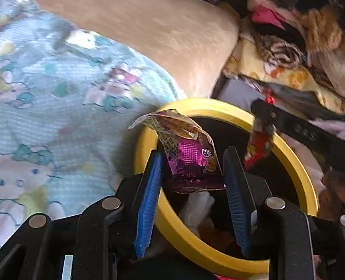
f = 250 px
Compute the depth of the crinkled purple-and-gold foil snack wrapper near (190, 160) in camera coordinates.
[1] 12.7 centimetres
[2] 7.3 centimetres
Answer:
1
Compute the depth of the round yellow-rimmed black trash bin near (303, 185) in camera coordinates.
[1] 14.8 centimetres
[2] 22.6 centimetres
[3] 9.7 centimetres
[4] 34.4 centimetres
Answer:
4
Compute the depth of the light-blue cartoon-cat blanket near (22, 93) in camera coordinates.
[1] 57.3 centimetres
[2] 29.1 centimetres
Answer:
2
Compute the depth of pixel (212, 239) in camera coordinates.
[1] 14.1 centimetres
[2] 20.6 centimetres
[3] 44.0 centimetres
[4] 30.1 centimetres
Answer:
3
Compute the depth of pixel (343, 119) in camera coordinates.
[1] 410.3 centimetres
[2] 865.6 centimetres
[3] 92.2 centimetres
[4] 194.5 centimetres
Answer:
3
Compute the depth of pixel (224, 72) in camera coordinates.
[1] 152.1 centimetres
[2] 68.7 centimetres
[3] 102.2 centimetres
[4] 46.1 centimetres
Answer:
3
